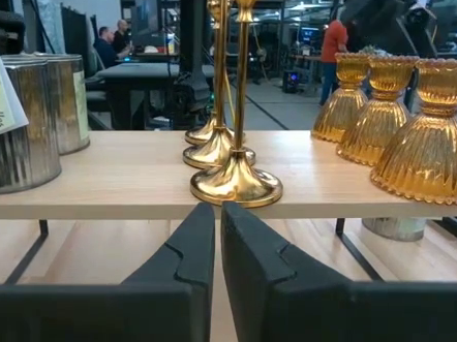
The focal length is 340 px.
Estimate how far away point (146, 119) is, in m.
1.195
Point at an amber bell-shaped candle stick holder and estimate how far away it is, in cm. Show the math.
Position in the image: (427, 167)
Endpoints: (426, 201), (432, 59)
Size in the image = √((432 - 426)² + (201 - 59)²) = 142 px
Physical size ≈ 9.7 cm
Distance from the camera = focal length × physical size / size in the image = 340 × 9.7 / 142 = 23.2 cm
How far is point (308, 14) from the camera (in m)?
4.729
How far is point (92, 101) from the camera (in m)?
1.191
